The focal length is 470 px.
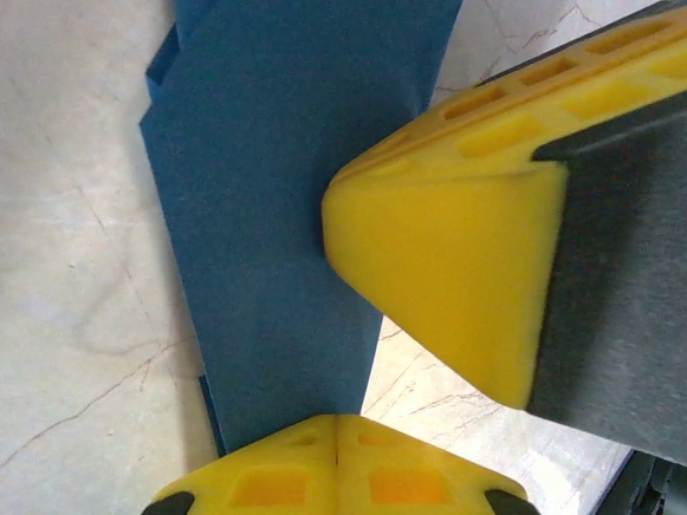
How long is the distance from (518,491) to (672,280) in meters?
0.035

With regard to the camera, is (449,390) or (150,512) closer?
(150,512)

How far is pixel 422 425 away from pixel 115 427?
7.9cm

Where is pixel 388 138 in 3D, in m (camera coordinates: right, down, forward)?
(0.008, -0.020, 0.080)

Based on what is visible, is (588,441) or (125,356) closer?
(125,356)

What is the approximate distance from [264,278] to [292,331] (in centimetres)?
1.2

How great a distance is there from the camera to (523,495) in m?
0.063

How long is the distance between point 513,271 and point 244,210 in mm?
38

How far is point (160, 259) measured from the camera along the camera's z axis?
63mm

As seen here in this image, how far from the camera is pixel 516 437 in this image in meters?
0.163

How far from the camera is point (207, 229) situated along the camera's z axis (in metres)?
0.064

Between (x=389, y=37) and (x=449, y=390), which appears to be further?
(x=449, y=390)

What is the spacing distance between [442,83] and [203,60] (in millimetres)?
54

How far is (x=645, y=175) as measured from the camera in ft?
0.145

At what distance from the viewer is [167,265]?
6.4 cm

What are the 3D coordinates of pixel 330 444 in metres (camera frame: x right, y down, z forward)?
(-0.002, 0.031, 0.076)

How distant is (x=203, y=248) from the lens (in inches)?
2.55

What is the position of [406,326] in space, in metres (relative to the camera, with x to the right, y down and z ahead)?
(0.009, 0.010, 0.069)

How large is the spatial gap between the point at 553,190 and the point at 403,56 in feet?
0.155

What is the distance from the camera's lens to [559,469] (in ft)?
0.676

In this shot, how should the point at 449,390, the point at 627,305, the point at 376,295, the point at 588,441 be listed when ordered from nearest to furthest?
the point at 627,305
the point at 376,295
the point at 449,390
the point at 588,441

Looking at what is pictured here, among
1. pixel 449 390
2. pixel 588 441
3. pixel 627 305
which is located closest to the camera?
pixel 627 305

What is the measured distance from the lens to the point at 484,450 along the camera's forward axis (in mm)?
147
